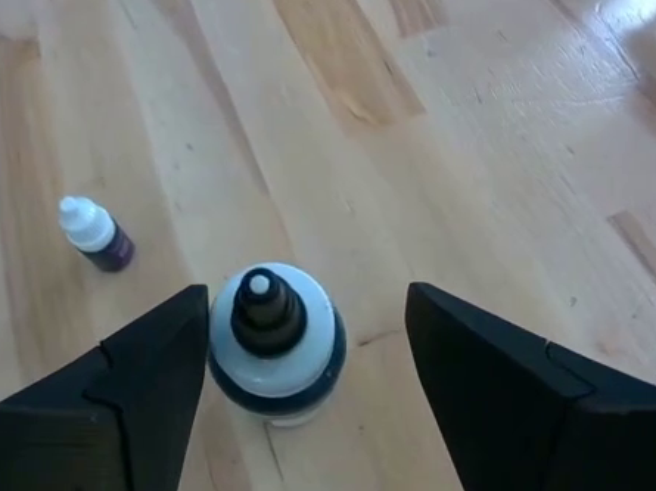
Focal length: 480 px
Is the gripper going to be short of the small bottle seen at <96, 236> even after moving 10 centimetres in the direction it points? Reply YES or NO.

NO

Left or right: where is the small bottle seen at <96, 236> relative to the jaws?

left

